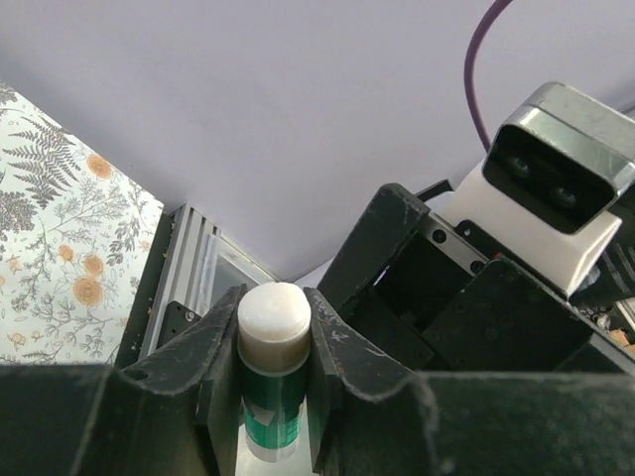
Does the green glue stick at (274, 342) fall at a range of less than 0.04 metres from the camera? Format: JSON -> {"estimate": false}
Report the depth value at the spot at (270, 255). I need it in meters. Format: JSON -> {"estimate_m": 0.888}
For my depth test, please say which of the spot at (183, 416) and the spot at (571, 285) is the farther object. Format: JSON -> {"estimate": "spot at (571, 285)"}
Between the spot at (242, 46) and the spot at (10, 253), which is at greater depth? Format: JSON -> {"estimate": "spot at (242, 46)"}
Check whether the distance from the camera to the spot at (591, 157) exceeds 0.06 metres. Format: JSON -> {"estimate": true}
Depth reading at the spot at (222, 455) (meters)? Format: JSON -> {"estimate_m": 0.085}
